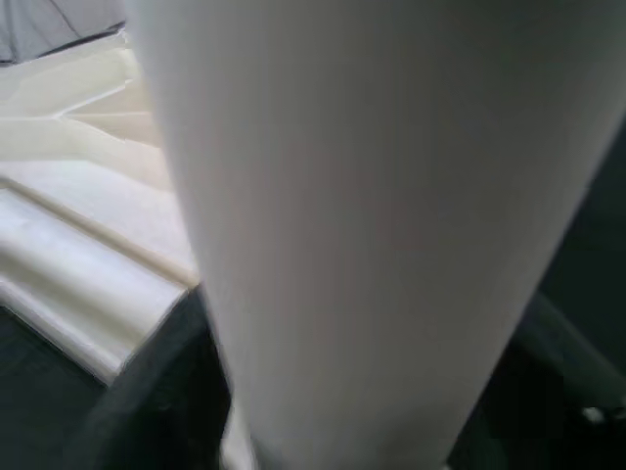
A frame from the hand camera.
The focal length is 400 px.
**Question:** Tell me if the surface at (15, 180) is farther away than the surface at (359, 219).
A. No B. Yes
**Answer:** B

**Question:** Depth-wise, which is further back, the surface at (422, 75) or the surface at (459, 401)?
A. the surface at (422, 75) B. the surface at (459, 401)
**Answer:** B

**Question:** Estimate depth: the surface at (315, 176).
A. 2.0 cm B. 6.5 cm C. 4.4 cm D. 3.0 cm
**Answer:** C

**Question:** is the surface at (583, 79) further away than 6 cm from cam
A. No B. Yes
**Answer:** A

**Question:** what is distance between the surface at (459, 401) and the surface at (15, 180)
A. 44.9 cm B. 83.8 cm C. 24.0 cm
**Answer:** C

**Question:** Estimate depth: the surface at (553, 96).
A. 6.9 cm B. 12.0 cm C. 4.0 cm
**Answer:** C

